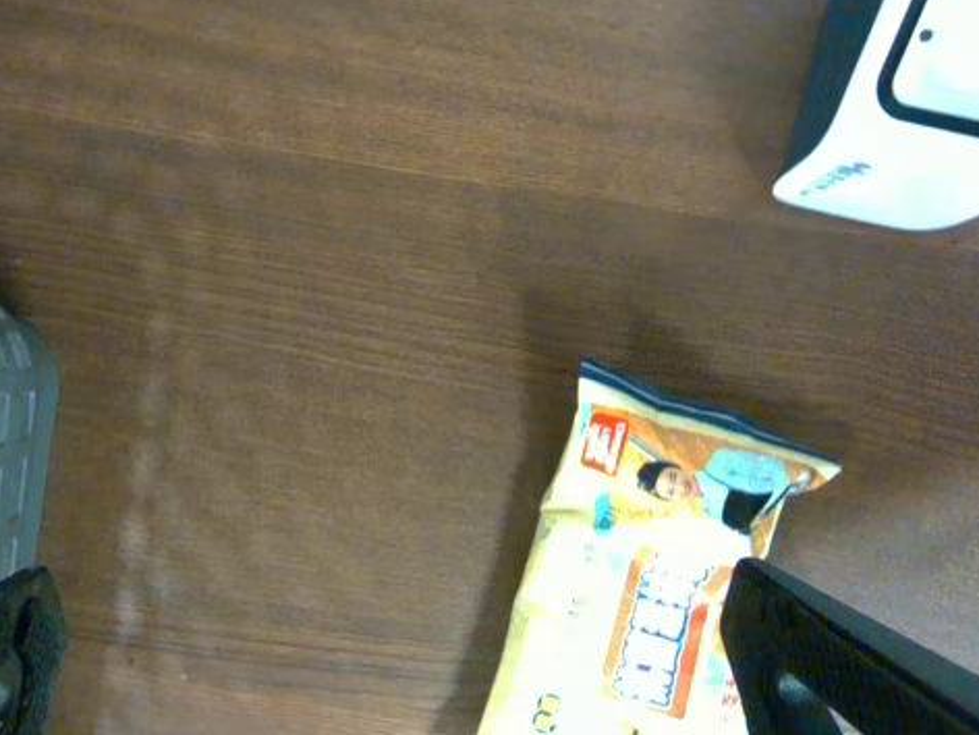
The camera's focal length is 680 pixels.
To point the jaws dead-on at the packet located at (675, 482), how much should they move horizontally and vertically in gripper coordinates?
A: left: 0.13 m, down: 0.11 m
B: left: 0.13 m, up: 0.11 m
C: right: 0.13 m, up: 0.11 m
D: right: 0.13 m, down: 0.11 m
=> D: right: 0.13 m, down: 0.11 m
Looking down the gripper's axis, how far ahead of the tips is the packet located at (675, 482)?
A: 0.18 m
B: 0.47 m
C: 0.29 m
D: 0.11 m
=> A: 0.18 m
